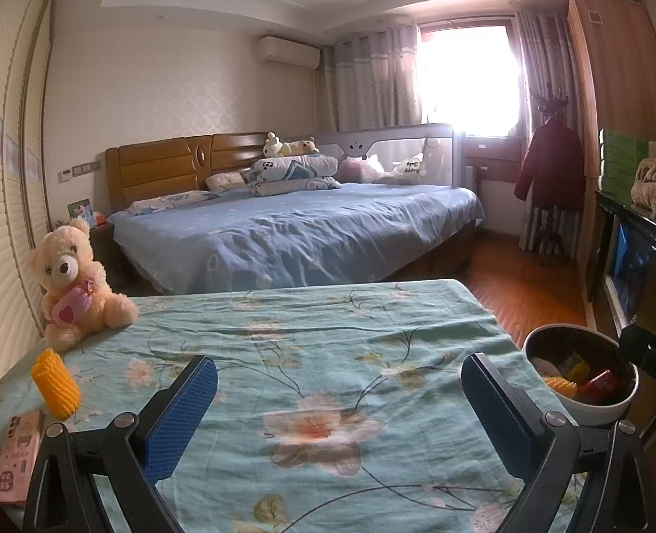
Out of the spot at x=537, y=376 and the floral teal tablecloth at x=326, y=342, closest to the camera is the spot at x=537, y=376.
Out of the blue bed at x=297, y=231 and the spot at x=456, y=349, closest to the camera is the spot at x=456, y=349.
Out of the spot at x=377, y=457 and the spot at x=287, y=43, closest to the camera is the spot at x=377, y=457.
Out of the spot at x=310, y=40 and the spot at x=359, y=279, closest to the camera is the spot at x=359, y=279.
